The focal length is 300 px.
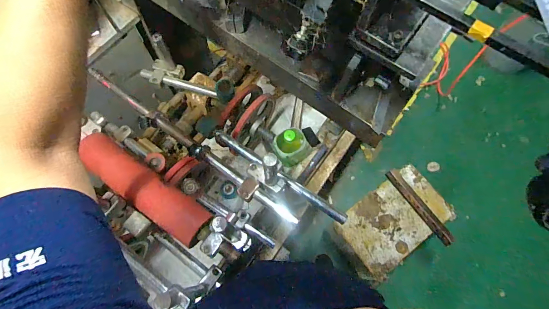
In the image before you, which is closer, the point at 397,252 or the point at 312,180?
the point at 312,180

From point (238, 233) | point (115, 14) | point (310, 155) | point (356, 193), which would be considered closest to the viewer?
point (238, 233)

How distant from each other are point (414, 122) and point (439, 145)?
7.55 inches

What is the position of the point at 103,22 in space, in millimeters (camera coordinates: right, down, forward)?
(-433, -335, 766)

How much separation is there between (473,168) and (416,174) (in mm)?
493

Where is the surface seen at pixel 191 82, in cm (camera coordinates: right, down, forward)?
(-24.5, -21.4, 89.3)

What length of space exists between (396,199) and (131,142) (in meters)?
1.12

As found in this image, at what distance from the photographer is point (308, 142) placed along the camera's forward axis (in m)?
1.02

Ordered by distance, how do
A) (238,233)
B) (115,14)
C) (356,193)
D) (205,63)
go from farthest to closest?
1. (356,193)
2. (205,63)
3. (115,14)
4. (238,233)

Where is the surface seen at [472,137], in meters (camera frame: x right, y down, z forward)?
(1.112, -0.093, 1.698)

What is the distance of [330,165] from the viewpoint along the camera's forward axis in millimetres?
1085

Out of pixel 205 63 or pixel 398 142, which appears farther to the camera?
pixel 398 142

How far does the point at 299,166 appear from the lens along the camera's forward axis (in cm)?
100.5

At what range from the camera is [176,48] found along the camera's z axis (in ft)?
2.78

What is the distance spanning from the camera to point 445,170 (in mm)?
1721

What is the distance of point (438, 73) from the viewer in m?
1.84

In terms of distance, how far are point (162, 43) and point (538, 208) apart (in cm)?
78.7

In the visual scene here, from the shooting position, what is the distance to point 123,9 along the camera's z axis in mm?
782

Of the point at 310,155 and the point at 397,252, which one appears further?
the point at 397,252

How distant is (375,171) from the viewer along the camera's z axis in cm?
170.7

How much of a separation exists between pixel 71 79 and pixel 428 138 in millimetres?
1825

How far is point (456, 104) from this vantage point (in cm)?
177.4

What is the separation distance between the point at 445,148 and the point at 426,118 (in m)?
0.20
